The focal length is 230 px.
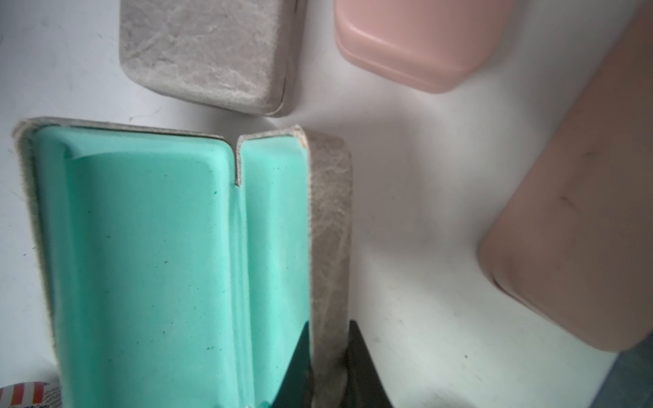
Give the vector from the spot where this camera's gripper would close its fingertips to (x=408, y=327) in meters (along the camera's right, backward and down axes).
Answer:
(0.048, -0.041, 0.019)

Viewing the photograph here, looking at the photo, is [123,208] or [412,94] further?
[412,94]

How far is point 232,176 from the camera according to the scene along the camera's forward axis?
0.10 m

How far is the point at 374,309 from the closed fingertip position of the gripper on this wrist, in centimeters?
5.0

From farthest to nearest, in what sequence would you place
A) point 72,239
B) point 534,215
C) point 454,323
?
1. point 454,323
2. point 534,215
3. point 72,239

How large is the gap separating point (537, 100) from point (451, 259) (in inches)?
3.43

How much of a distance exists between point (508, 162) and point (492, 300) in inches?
2.87

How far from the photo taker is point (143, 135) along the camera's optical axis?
83mm

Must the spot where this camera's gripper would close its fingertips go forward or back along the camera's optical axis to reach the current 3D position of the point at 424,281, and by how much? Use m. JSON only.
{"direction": "forward", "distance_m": 0.036}

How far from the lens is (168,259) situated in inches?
3.74

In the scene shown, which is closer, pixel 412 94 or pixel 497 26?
pixel 497 26

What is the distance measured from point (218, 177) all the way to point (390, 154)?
85mm

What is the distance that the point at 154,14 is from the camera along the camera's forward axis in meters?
0.09

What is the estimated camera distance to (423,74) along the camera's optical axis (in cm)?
10.0

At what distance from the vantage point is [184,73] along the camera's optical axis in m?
0.09

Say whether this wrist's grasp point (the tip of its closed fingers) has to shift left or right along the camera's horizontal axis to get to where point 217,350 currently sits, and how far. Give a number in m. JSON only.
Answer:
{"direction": "left", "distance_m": 0.051}

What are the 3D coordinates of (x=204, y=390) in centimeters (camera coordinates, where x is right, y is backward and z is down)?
(-5.7, -10.6, 8.1)

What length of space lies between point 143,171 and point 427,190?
130 millimetres

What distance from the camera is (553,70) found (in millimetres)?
113

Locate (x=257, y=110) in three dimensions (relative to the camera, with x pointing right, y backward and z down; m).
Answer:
(-0.032, -0.105, -0.039)

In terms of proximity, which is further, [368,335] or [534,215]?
[368,335]

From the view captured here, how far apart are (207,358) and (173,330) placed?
0.02 meters

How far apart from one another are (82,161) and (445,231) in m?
0.16

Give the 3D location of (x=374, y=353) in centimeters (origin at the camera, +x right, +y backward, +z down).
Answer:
(2.9, -13.9, 8.6)

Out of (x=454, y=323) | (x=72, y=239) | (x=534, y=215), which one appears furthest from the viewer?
(x=454, y=323)

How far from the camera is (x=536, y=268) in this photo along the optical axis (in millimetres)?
100

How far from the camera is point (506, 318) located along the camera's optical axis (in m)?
0.13
